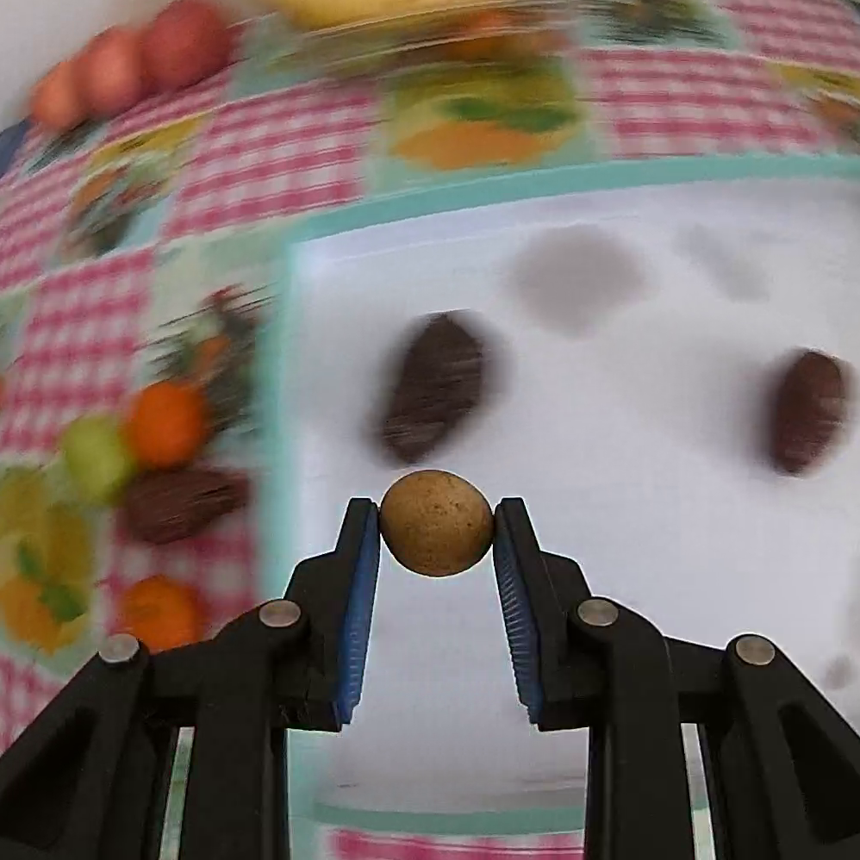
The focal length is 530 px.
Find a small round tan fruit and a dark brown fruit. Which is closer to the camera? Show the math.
Small round tan fruit: at (434, 519), depth ≈ 10.4 cm
Dark brown fruit: at (813, 395), depth ≈ 13.8 cm
Compare the depths: 10.4 < 13.8
Closer: small round tan fruit
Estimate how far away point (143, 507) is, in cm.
18.1
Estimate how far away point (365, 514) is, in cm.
10.6
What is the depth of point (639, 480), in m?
0.170
